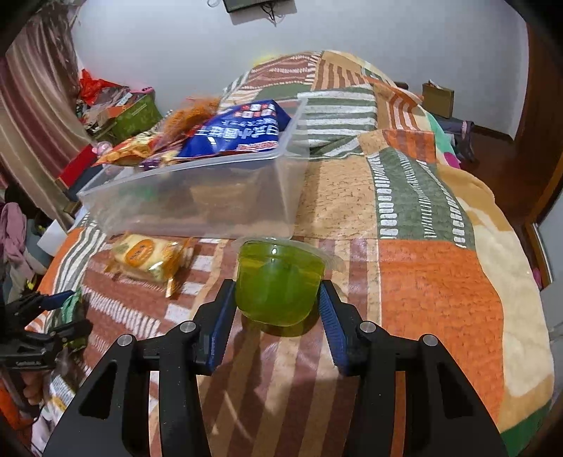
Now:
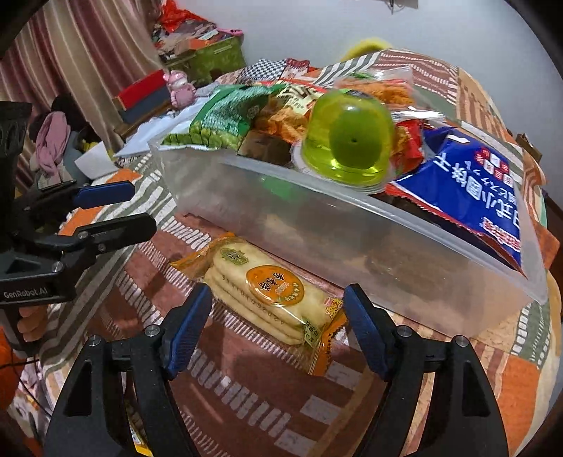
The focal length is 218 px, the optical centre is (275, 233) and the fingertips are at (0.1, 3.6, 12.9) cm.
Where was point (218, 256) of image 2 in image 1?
[116, 252]
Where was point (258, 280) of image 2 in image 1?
[130, 255]
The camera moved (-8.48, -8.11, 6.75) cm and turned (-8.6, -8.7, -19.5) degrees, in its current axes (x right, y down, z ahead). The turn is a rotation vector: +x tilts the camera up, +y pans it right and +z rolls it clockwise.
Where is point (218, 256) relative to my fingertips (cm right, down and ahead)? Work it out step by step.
In image 1: (116, 252)
Lens distortion: too large to triangulate
Depth by eye ≈ 12.5 cm
Right of the camera ≈ -3.4 cm
Down from the camera ≈ 1.4 cm
Offset = (right, down, depth) - fingertips = (-3.4, 1.4, 12.5) - (0.1, 3.6, 12.9) = (-3.5, -2.2, -0.4) cm
Between the fingers? no
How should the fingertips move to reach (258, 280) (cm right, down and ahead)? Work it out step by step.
In image 1: (130, 255)
Lens distortion: too large to triangulate
Depth by eye ≈ 11.2 cm
Right of the camera = (x - centre x) * depth / focal length = (258 - 275) * 11.2 / 218 = -0.9 cm
Down from the camera = (y - centre y) * depth / focal length = (280 - 233) * 11.2 / 218 = 2.4 cm
Offset = (right, down, depth) - fingertips = (-0.9, 2.4, 11.2) - (0.1, 3.6, 12.9) = (-1.0, -1.2, -1.7) cm
Between the fingers? maybe
